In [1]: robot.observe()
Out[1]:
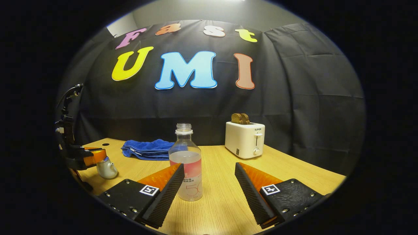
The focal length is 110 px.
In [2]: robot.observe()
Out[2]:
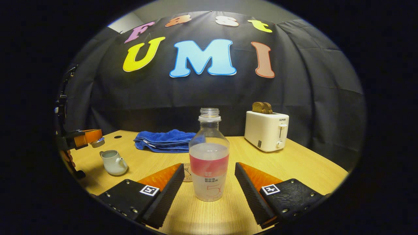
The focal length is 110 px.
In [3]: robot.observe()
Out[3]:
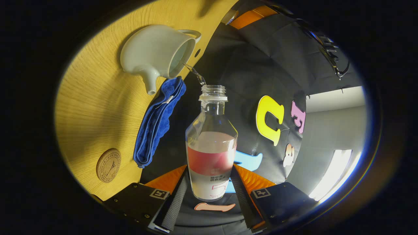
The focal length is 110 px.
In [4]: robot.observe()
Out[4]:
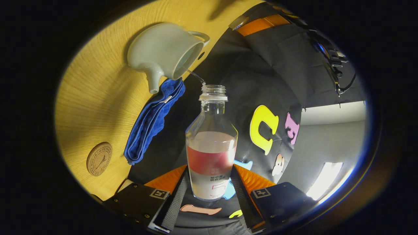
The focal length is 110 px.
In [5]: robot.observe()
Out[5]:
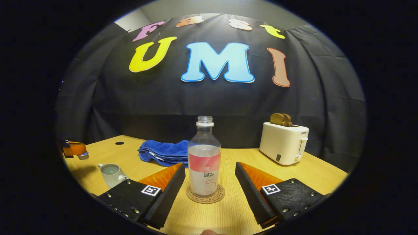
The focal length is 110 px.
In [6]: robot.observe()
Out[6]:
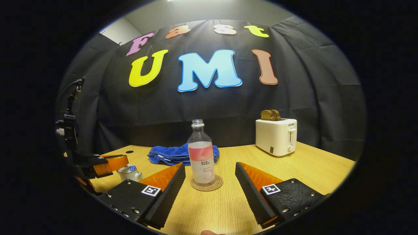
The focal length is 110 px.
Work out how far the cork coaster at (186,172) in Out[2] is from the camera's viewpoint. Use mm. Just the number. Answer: 255
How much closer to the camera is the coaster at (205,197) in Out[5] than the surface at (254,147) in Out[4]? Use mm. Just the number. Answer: 466
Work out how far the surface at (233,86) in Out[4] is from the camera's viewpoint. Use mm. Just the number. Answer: 561
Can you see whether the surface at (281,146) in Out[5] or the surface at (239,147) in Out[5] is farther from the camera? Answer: surface at (239,147) in Out[5]
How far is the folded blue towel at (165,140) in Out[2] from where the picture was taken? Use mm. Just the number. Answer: 416
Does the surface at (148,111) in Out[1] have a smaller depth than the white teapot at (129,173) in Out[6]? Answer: no
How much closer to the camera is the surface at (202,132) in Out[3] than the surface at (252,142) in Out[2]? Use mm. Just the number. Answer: 359
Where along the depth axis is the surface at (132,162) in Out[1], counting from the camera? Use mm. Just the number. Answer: 319
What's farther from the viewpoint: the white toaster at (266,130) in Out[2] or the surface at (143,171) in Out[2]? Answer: white toaster at (266,130) in Out[2]
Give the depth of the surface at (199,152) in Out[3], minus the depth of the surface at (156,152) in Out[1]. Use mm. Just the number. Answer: -284
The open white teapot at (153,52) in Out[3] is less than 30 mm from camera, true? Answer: no
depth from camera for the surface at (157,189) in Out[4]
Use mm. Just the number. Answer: 64
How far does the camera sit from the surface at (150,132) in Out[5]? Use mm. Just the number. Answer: 542
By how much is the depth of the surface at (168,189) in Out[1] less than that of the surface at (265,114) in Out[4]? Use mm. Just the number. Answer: 600
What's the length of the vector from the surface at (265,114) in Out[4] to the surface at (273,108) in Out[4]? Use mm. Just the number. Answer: 107
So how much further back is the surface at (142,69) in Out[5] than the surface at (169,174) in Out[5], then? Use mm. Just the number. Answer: 382
